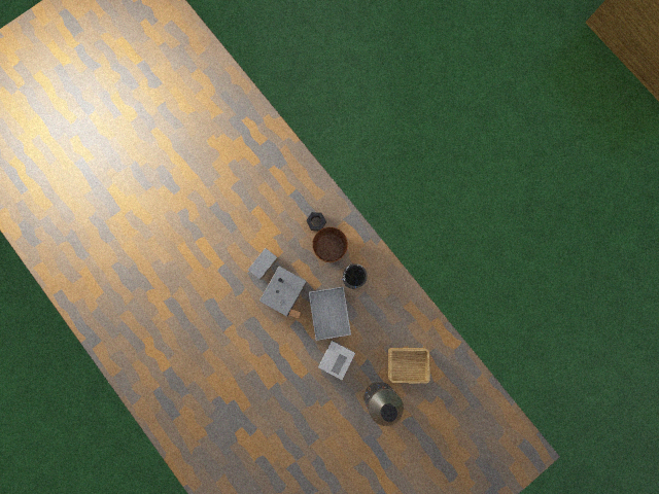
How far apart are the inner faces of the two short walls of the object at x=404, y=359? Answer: 7.6 cm
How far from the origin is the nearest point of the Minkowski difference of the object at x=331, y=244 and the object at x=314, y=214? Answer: 0.8 cm
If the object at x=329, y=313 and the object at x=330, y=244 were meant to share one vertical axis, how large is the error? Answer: 14.6 cm
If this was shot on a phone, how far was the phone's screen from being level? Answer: 8 deg
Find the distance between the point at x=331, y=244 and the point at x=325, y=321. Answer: 17.1 cm
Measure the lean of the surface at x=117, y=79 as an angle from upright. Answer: 90 deg
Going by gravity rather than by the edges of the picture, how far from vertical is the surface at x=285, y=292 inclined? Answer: 90 deg
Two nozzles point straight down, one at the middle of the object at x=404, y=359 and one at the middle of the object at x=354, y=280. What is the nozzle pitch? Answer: 22.2 cm
